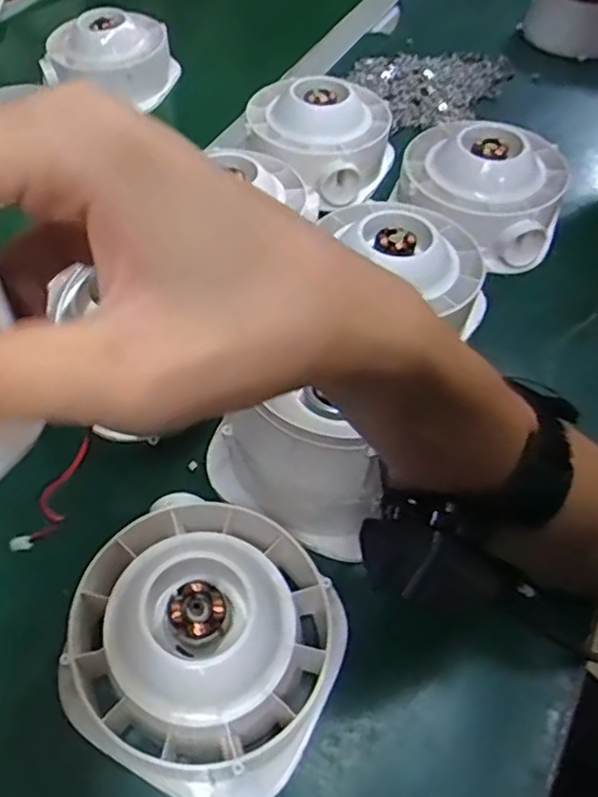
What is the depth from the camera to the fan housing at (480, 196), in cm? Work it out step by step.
Opposite edges: (400, 168), (558, 215)
True span parallel to the image plane ≈ 13.8 cm
Span in the image = √((558 − 400)² + (215 − 168)²) = 165 px
Focal length ≈ 650 px
Depth = focal length × true span ÷ span in the image = 650 × 13.8 ÷ 165 = 54.4 cm
